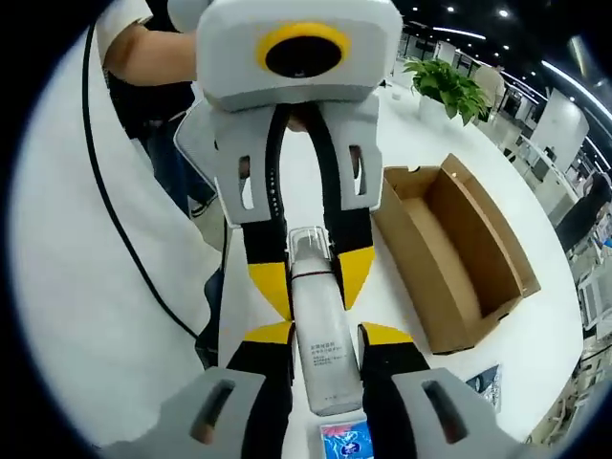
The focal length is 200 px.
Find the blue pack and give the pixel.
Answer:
(344, 439)

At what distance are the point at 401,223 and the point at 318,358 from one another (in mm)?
233

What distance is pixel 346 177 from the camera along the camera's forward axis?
9.7cm

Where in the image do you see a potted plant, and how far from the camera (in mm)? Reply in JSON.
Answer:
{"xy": [449, 85], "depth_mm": 469}

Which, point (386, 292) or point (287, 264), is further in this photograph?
point (386, 292)

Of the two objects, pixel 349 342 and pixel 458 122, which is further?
pixel 458 122

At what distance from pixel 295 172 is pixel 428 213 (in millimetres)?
296

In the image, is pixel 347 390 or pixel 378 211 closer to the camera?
pixel 347 390

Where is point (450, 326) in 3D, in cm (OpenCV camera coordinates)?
(15.8, 11.3, 19.1)

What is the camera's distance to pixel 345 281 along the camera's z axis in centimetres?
11.3

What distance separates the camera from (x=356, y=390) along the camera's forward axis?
0.07m

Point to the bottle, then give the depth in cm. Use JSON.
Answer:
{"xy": [322, 331], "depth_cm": 9.4}

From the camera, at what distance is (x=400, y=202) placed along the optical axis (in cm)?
26.5

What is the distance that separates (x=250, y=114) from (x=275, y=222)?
0.06 metres

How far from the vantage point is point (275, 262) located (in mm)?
103

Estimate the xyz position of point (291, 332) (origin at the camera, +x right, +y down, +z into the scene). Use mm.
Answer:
(-16, 51, 95)

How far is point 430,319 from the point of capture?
23.1cm

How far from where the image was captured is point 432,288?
224mm

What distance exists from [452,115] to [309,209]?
70.4cm

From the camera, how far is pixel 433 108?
0.59m
